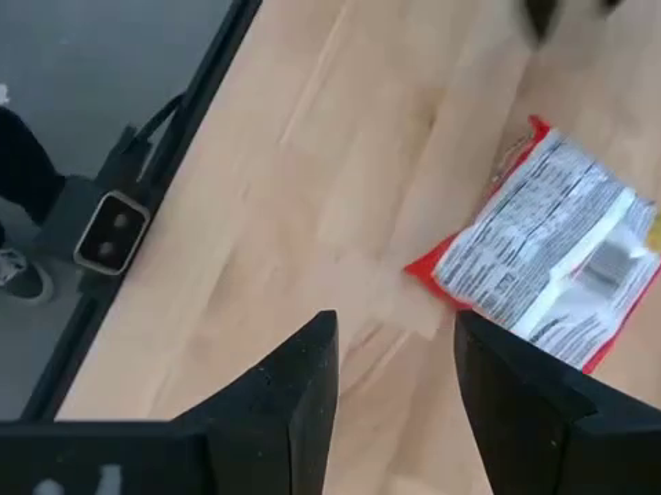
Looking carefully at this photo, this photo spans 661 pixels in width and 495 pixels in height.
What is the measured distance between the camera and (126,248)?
271 millimetres

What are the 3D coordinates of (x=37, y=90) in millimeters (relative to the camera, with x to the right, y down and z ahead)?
(-755, -408, 1194)

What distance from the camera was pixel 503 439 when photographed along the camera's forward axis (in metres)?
0.077

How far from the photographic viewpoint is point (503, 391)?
0.076 metres

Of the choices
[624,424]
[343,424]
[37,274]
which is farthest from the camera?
[37,274]

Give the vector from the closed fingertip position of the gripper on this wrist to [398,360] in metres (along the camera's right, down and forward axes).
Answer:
(0.023, 0.047, 0.149)

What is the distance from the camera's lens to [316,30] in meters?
0.316

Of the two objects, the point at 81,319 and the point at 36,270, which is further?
the point at 36,270

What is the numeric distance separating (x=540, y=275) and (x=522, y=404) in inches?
8.52

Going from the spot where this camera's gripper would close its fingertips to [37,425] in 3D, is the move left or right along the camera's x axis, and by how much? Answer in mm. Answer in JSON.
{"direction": "left", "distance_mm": 40}

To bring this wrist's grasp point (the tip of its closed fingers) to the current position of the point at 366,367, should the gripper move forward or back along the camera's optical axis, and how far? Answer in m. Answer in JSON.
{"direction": "forward", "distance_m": 0.150}

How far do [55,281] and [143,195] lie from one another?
980mm

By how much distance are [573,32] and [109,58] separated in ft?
3.999

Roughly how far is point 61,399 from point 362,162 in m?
0.230

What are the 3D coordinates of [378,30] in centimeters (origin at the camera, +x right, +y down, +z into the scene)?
(3.4, -15.3, 31.2)

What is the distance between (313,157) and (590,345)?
0.205 metres

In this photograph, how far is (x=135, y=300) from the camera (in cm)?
27.8

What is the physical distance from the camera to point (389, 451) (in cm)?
24.6

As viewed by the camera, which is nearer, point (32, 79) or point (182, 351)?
point (182, 351)

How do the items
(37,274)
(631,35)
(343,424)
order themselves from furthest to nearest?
(37,274) > (631,35) > (343,424)

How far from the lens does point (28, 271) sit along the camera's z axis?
104.0cm

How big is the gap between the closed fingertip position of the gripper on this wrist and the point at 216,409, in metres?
0.058

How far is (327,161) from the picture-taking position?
0.955ft

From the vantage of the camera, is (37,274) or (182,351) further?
(37,274)

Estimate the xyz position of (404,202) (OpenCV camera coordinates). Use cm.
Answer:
(4.7, -2.8, 28.0)

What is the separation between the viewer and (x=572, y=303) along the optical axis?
25.7cm

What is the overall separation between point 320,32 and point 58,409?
294 mm
